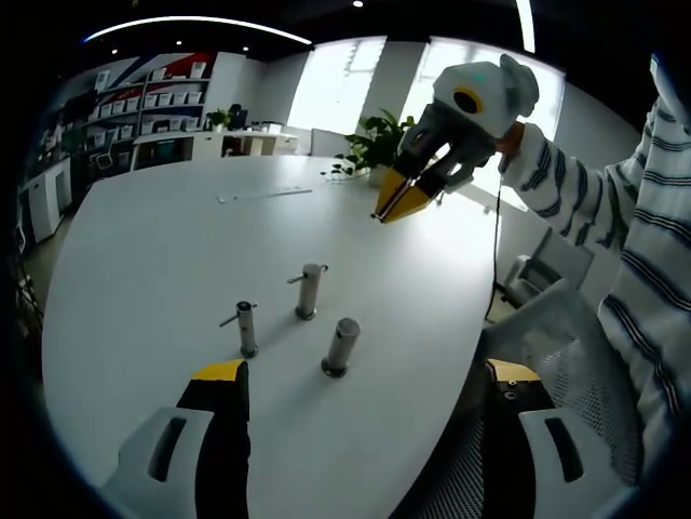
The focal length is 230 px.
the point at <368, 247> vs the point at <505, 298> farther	The point at <505, 298>
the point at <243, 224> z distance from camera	39.5 centimeters
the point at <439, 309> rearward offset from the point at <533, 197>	12.1 centimeters
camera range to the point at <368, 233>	51.2 centimeters
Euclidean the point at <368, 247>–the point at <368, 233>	6.8 centimeters
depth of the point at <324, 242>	41.9 centimeters
